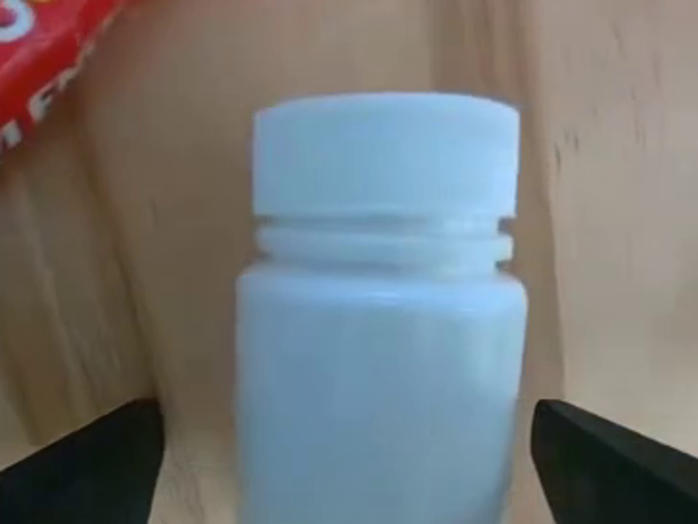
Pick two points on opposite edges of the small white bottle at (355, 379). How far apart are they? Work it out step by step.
Actual size ≈ 4.0 cm
Opposite edges: (237, 377), (518, 382)
Size in the image = √((518 − 237)² + (382 − 377)²) = 281 px
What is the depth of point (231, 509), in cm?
11.4
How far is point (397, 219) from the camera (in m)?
0.08
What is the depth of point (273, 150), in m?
0.09
